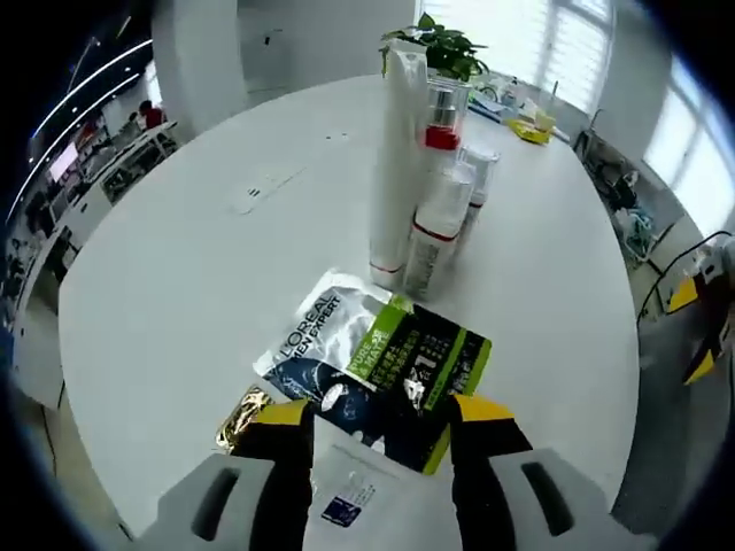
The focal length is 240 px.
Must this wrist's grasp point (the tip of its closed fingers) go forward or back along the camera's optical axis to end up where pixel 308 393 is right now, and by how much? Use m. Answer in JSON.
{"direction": "forward", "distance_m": 0.034}

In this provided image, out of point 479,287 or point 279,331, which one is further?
point 479,287

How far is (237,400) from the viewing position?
15.2cm

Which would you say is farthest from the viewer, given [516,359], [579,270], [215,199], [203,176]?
[203,176]

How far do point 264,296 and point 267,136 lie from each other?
0.44 meters

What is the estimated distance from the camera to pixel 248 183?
30.8 centimetres

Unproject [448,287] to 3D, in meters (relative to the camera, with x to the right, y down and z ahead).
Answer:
(0.064, -0.003, 0.215)

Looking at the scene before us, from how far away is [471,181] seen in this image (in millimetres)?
112

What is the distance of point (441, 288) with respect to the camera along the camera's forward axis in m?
0.21

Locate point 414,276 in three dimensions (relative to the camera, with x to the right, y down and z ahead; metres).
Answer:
(0.026, -0.011, 0.178)

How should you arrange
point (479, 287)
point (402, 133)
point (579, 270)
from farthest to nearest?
point (579, 270)
point (479, 287)
point (402, 133)

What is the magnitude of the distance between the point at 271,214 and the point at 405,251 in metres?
0.19

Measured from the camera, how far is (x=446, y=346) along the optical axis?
0.590ft

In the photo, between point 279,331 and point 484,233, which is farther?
point 484,233

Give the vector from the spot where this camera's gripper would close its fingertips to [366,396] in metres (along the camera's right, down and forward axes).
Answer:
(-0.006, 0.023, 0.034)

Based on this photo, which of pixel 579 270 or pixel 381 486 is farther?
pixel 579 270

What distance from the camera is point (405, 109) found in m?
0.09

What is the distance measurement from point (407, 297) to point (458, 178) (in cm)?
11.6

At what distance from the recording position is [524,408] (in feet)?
0.51

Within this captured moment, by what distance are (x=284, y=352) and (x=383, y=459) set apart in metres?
0.11

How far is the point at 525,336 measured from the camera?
0.19 meters

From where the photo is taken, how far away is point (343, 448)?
14.1cm

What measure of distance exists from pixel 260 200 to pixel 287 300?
0.561ft

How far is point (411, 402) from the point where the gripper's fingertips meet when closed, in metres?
0.05

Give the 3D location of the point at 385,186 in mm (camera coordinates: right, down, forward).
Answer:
(4, -56, 123)

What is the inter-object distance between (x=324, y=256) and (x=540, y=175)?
45.9 centimetres

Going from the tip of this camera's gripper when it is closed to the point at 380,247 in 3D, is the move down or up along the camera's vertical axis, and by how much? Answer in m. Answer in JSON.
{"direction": "up", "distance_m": 0.080}
